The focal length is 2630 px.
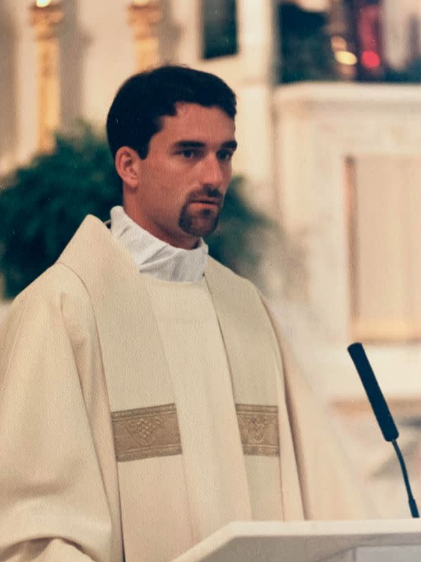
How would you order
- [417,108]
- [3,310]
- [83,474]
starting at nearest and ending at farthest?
[83,474]
[3,310]
[417,108]

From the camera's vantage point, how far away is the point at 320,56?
37.3 ft

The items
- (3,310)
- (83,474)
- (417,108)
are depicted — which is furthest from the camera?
(417,108)

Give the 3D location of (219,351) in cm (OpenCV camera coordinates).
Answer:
(2, 16, 607)

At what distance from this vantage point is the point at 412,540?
418 centimetres

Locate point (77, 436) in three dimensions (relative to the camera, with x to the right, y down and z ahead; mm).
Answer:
(-268, 313, 5289)

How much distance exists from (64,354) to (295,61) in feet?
19.9

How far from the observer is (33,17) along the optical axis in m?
10.0

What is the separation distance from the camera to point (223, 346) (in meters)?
6.10

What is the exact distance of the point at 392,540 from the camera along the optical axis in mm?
4140

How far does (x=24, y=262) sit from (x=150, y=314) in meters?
3.25

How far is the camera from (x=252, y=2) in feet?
34.8

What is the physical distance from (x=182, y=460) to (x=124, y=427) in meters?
0.16

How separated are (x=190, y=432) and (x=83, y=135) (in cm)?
398

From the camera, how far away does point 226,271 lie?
6.41 meters

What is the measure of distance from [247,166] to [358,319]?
89cm

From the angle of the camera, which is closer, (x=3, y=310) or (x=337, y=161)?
(x=3, y=310)

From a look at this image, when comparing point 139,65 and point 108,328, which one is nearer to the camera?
point 108,328

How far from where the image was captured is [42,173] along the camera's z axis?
9571mm

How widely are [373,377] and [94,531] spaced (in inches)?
27.0

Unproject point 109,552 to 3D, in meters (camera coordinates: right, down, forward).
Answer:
(-0.20, 0.54, 5.20)

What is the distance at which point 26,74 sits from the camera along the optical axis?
995cm

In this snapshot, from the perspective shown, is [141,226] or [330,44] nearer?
[141,226]
